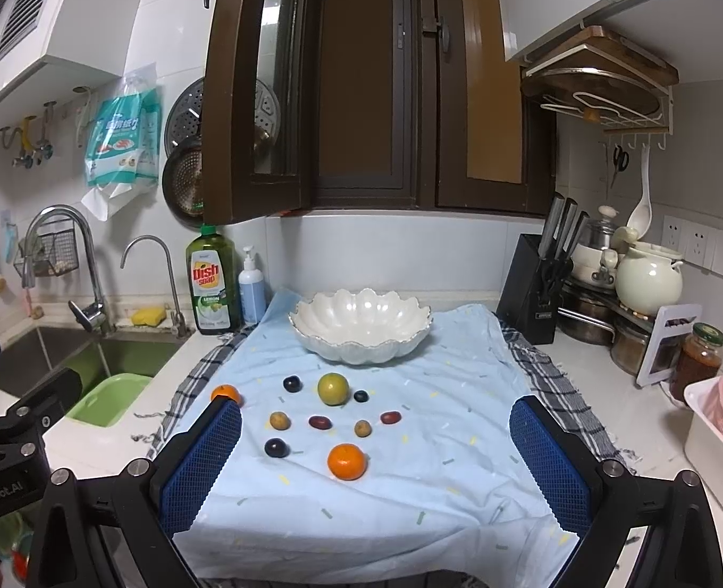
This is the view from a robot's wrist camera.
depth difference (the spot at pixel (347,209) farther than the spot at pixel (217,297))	0.106 m.
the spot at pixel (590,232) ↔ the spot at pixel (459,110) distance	0.440 m.
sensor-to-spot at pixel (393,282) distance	0.791 m.
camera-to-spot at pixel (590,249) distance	0.605 m.
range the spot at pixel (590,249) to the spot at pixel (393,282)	0.483 m.
